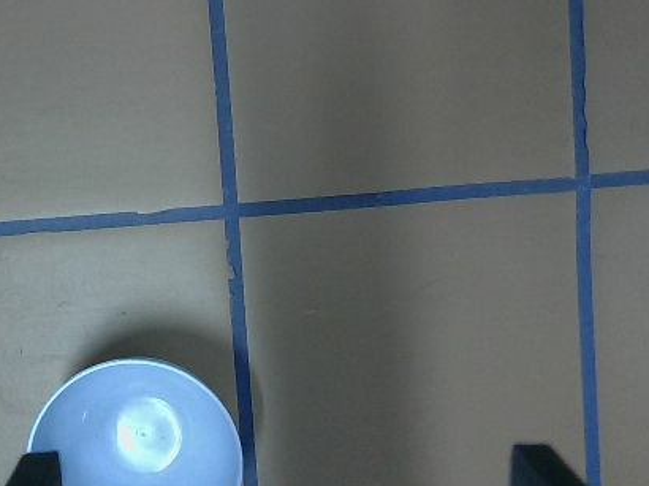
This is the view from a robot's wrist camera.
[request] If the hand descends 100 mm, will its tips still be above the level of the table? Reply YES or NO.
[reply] YES.
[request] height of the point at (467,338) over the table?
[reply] Its height is 0 mm.
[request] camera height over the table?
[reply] It's 500 mm up.
